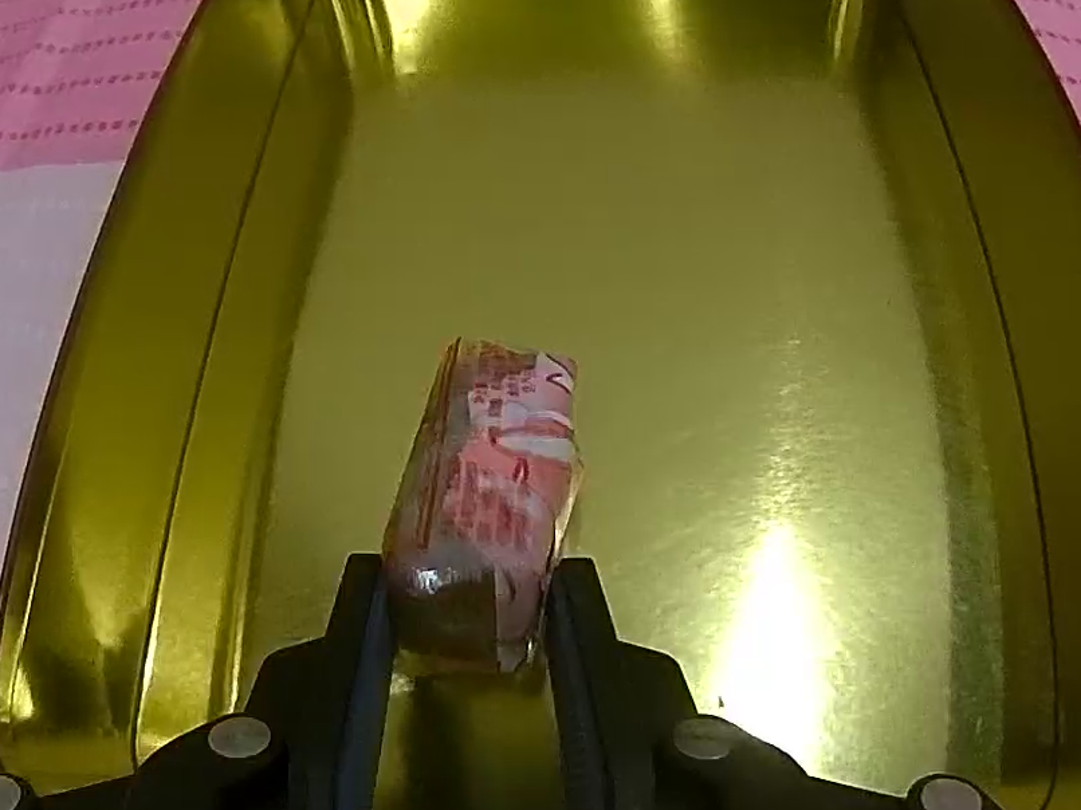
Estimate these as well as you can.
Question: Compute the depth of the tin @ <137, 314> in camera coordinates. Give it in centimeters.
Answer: roughly 14.3 cm

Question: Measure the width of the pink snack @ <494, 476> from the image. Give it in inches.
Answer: roughly 1.0 in

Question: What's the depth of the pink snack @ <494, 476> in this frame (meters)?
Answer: roughly 0.118 m

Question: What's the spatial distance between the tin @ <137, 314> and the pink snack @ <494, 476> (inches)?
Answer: roughly 2.9 in

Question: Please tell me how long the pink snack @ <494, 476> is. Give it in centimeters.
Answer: roughly 4.9 cm

